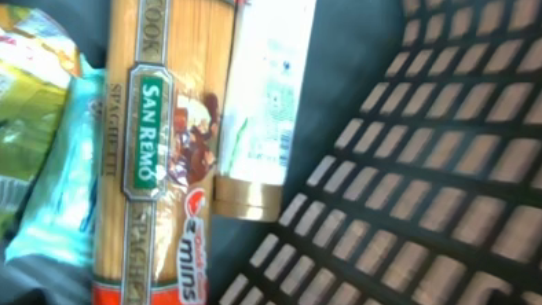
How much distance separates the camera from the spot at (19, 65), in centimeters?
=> Looks like 24.4 centimeters.
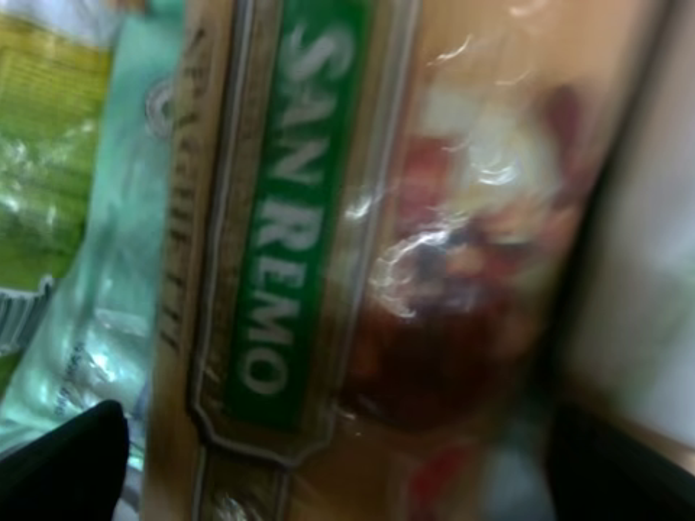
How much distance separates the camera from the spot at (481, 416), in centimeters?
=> Looks like 7.8 centimeters.
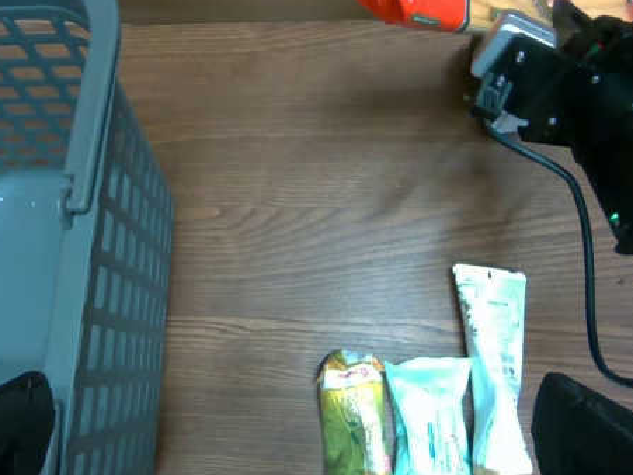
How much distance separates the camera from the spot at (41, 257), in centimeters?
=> Looks like 47.0 centimeters.
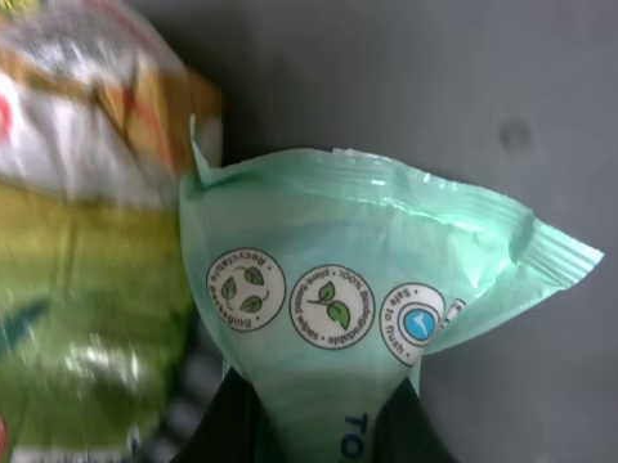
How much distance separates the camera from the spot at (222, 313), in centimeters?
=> Looks like 8.7 centimeters.
